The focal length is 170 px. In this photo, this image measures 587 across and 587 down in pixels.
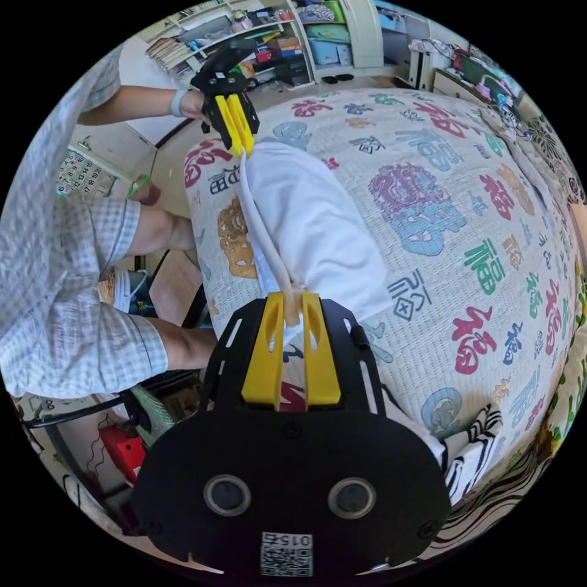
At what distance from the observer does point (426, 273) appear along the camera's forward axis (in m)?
0.23

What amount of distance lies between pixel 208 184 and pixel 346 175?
1.070 ft

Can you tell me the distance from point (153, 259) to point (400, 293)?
181.1 centimetres

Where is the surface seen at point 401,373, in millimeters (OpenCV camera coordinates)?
(175, 118, 226)

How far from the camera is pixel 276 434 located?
43 millimetres

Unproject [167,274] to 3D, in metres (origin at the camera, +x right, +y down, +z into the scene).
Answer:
(-0.597, -0.117, 0.688)

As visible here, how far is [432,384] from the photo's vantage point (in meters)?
0.21

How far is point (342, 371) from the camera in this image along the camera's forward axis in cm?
6.7

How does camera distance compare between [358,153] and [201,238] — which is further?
[201,238]

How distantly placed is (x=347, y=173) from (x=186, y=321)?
2.380ft

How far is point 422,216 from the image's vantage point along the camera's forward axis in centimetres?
23.0

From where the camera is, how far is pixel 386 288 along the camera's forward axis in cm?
24.3

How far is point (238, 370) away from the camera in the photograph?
0.07 meters

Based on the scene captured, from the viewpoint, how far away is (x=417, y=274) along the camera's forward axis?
0.23 meters

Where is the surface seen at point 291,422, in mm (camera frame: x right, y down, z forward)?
(0, 40, 47)

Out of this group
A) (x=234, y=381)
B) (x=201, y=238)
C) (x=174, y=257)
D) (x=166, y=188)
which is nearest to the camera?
(x=234, y=381)

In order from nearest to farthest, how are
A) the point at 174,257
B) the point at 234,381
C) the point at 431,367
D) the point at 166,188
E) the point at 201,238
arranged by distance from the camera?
the point at 234,381 < the point at 431,367 < the point at 201,238 < the point at 174,257 < the point at 166,188

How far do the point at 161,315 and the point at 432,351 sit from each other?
988mm

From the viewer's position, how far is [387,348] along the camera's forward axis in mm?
235

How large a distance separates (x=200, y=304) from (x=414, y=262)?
0.67 meters

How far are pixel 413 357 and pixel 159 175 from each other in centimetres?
238.5

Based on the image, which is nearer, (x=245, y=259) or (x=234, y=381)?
(x=234, y=381)
